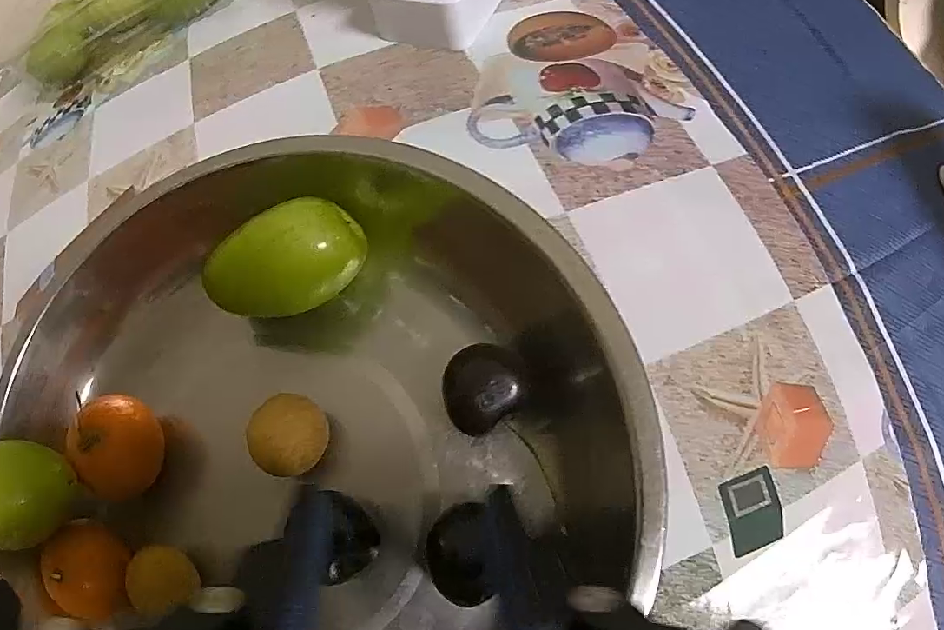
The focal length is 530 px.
**Question:** Is the small tan round fruit at pixel (288,431)'s pixel column index in the image higher than the orange at pixel (115,442)'s?
**Answer:** yes

**Question:** Counting the small tan round fruit at pixel (288,431) and the orange at pixel (115,442), how many lie further right in the image than the orange at pixel (115,442): one or none?
**Answer:** one

**Question:** With pixel rows counted downward from the top edge, which has the larger row number, the small tan round fruit at pixel (288,431) or the small yellow fruit at pixel (163,580)?
**Answer:** the small yellow fruit

**Question:** With y measured downward from the top of the image, whose center has the lower y number, the small tan round fruit at pixel (288,431) or the small yellow fruit at pixel (163,580)?
**Answer:** the small tan round fruit

